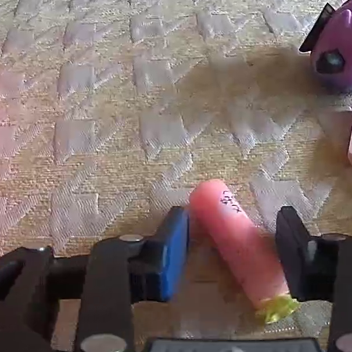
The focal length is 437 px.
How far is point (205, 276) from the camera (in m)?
0.154
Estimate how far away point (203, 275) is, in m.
0.154
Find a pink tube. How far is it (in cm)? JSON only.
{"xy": [236, 238], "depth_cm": 15.2}
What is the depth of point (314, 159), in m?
0.196
